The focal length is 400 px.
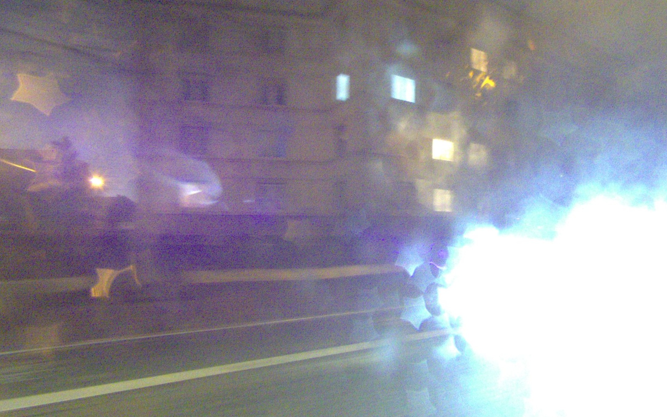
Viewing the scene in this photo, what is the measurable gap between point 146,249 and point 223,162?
50.4ft

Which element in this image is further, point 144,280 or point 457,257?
point 457,257

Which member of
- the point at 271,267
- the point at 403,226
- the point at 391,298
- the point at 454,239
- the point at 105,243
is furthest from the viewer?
the point at 454,239

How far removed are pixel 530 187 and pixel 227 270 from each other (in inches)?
1012

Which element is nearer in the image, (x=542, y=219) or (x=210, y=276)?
(x=210, y=276)

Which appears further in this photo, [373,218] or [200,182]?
[200,182]

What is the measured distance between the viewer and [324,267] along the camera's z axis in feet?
38.5

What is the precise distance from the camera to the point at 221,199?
76.9 feet

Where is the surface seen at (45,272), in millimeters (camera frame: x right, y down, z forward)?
(-6029, 1282, 8495)

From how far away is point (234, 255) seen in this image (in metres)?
10.6

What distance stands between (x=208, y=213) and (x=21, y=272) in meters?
15.0

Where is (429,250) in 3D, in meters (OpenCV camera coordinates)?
(3.42, 1.41, 14.11)

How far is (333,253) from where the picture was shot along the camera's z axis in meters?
12.1

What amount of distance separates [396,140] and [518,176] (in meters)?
10.7

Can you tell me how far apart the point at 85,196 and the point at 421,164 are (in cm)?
1674

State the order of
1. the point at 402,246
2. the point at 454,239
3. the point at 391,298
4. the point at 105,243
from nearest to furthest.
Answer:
the point at 391,298 → the point at 105,243 → the point at 402,246 → the point at 454,239

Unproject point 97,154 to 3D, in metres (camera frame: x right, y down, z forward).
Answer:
(-7.49, -1.63, 12.94)

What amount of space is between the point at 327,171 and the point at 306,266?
42.3 ft

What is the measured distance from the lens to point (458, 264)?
13.7m

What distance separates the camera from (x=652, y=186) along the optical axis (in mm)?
38797

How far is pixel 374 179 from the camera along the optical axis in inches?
847

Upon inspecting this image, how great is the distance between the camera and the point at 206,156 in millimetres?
23367

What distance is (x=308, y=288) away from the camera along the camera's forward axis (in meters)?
9.53
